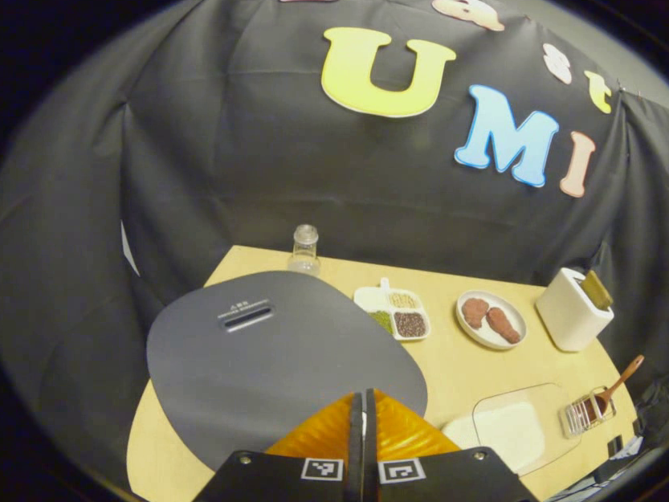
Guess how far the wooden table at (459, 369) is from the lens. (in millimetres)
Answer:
~442 millimetres
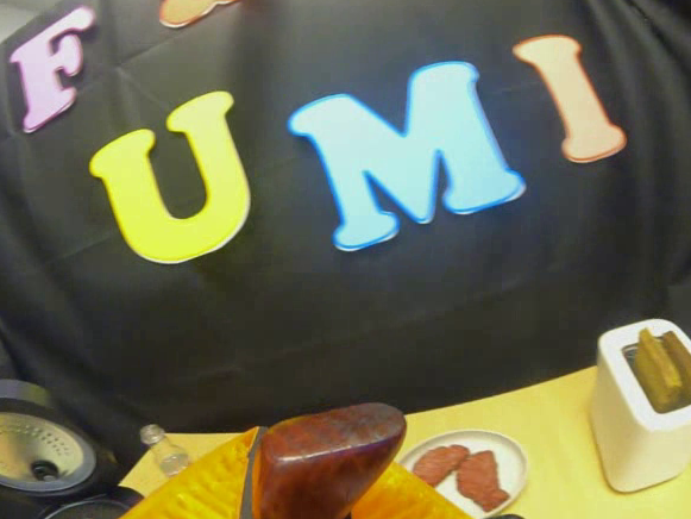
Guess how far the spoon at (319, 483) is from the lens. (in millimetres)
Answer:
~66 millimetres
